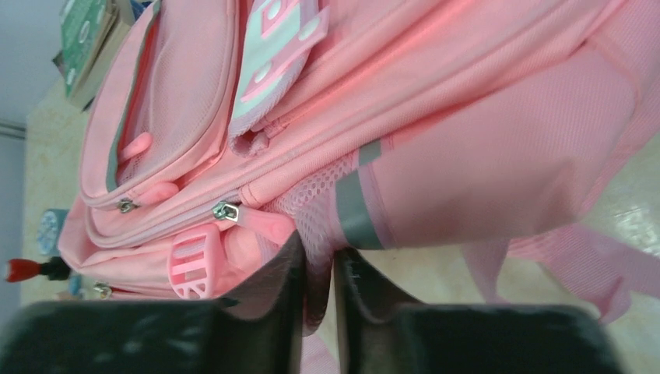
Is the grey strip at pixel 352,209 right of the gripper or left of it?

Right.

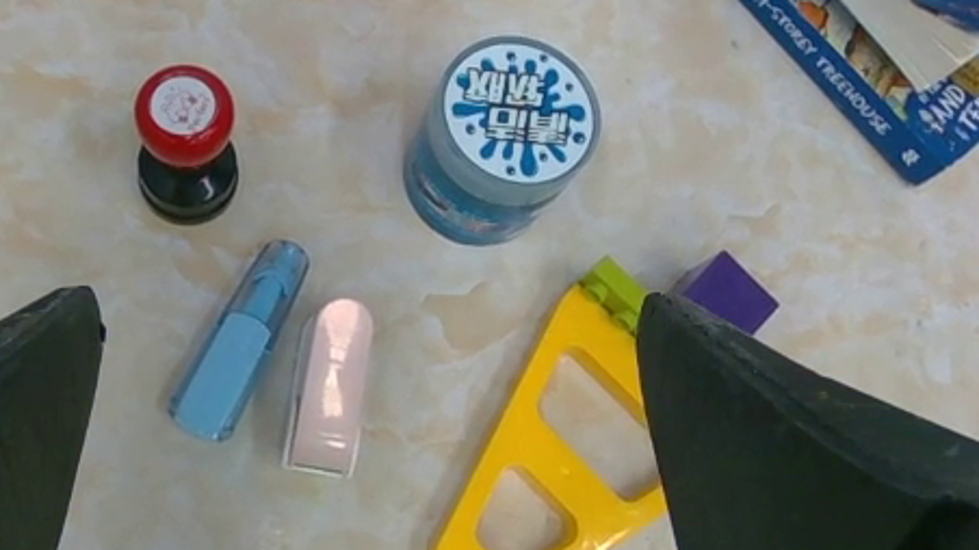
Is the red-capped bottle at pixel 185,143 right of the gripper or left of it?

Left.

